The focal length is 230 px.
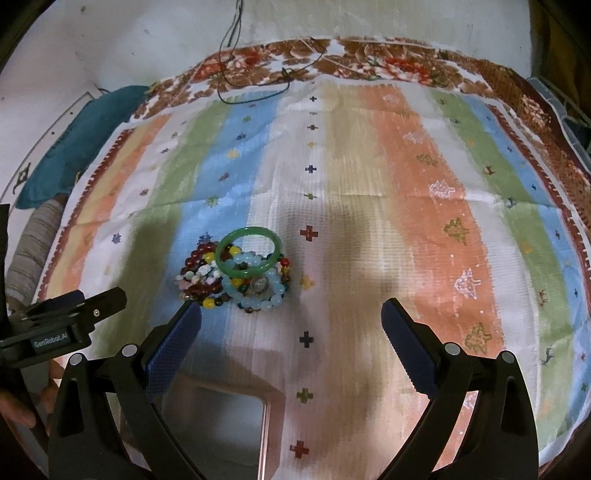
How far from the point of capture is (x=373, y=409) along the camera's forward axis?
0.154 meters

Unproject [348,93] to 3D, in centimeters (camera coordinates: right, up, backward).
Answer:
(12.2, 33.9, -42.9)

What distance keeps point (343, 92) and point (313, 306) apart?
470 millimetres

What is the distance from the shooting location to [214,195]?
1.044ft

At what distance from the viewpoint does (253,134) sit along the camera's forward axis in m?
0.387

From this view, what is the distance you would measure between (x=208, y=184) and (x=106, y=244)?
223 millimetres

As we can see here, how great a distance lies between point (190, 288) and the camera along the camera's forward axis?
0.791ft

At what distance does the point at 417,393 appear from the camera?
15.4 cm

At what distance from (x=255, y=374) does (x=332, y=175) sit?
0.856 feet

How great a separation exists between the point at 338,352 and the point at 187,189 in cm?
32.2

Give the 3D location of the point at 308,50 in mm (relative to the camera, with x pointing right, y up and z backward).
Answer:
(46, 624, -545)

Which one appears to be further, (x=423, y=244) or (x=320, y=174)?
(x=320, y=174)

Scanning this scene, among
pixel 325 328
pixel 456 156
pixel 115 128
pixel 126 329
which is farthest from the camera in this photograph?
pixel 115 128

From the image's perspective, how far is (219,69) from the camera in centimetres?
61.1

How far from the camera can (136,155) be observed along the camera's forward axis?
17.74 inches

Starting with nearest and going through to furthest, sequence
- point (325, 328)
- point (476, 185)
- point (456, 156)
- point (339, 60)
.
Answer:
point (325, 328), point (476, 185), point (456, 156), point (339, 60)

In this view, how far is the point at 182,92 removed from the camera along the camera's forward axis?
0.586m

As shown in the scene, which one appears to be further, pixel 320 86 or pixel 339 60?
pixel 339 60

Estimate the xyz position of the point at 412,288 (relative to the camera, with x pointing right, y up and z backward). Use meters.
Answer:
(0.122, -0.048, -0.210)

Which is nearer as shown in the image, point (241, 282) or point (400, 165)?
point (241, 282)

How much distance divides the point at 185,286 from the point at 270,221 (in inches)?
5.06

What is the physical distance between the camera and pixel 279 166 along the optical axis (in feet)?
1.066

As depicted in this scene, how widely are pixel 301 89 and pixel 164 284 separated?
0.503m
